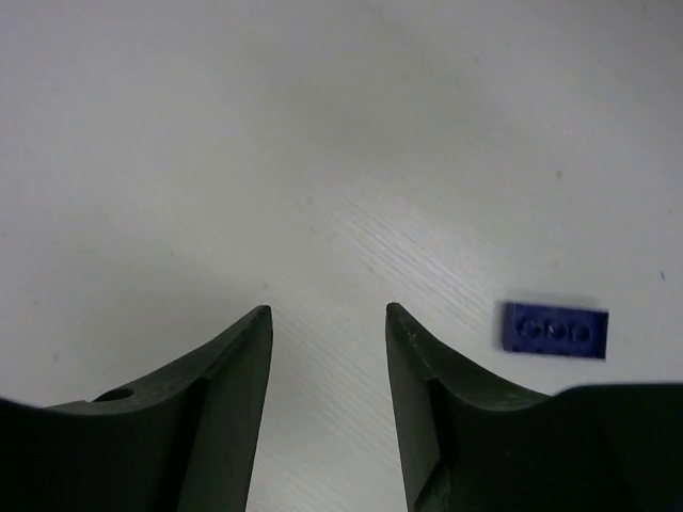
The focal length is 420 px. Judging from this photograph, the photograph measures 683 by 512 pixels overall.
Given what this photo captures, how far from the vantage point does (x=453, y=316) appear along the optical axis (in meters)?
0.266

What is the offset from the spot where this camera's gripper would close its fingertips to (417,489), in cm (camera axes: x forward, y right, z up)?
(-6.1, 2.1, -2.9)

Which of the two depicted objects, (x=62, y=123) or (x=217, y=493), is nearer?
(x=217, y=493)

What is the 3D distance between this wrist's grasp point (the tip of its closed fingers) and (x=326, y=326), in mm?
114

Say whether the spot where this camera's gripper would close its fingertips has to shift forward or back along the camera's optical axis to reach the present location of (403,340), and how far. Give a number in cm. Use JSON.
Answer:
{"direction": "back", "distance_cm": 4.2}

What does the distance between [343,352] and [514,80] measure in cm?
20.9

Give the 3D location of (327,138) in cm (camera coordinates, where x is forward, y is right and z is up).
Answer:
(26.4, -1.0, 7.6)

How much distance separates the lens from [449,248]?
0.878 feet

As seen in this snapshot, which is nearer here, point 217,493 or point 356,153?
point 217,493

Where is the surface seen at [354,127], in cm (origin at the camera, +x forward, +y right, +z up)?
(26.6, 0.7, 8.3)

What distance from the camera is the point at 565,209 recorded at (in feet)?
0.899

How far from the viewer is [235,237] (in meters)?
0.258

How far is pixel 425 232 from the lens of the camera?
26.7cm

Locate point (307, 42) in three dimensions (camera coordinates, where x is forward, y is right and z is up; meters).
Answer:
(0.266, -0.023, 0.137)

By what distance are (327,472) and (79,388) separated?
15.7 cm

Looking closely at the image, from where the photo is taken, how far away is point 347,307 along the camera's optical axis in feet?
0.859

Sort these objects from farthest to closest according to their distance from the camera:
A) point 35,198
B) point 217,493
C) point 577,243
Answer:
point 577,243, point 35,198, point 217,493

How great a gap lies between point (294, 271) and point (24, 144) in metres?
0.179

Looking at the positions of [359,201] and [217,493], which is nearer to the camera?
[217,493]

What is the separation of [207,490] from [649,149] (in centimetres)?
32.8

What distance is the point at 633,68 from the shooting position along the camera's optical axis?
0.281m

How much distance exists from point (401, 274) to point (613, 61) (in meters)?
0.204

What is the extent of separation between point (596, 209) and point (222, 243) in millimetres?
242

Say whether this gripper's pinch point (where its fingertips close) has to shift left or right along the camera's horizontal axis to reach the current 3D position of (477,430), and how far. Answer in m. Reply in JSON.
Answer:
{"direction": "right", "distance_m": 0.021}

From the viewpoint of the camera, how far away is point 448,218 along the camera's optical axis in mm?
268

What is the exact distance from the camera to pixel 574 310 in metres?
0.262

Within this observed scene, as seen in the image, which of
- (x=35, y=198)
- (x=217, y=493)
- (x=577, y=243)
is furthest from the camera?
(x=577, y=243)
